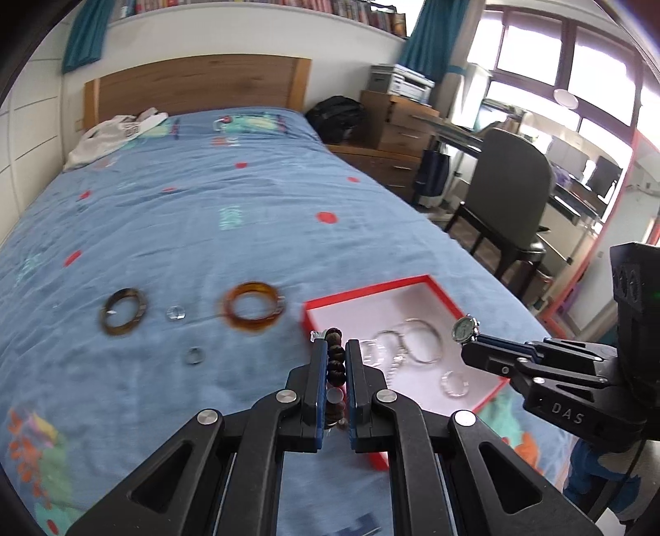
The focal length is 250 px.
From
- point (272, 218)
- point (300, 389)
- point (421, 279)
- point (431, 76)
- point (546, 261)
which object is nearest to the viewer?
point (300, 389)

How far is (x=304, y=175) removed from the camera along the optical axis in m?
0.699

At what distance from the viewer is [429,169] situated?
1.528 m

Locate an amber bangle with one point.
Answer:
[253, 306]

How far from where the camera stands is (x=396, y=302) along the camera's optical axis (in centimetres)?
36.8

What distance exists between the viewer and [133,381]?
198 mm

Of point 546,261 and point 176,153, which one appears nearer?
point 176,153

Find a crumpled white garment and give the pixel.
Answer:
(111, 134)

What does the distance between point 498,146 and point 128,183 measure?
4.429 feet

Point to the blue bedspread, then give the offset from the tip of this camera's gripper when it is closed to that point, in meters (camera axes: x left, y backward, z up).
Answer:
[206, 215], offset (0.257, -0.321, 0.167)

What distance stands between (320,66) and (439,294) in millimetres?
1790

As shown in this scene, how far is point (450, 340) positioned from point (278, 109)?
4.806ft

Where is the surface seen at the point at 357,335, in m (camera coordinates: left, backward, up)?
(-0.028, -0.314, -0.069)

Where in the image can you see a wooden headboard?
[198,85]

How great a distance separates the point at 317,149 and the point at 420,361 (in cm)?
101.4

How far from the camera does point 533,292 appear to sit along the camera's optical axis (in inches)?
45.49

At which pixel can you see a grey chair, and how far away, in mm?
[510,198], 837 mm

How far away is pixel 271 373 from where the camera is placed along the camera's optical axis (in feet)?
0.821

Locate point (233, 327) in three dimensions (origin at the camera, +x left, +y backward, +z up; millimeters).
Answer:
(122, -283, -55)

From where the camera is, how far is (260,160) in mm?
748

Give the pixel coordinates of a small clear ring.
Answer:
(175, 313)

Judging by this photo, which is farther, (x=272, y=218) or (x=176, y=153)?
(x=176, y=153)

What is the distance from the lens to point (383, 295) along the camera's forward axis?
35.5cm
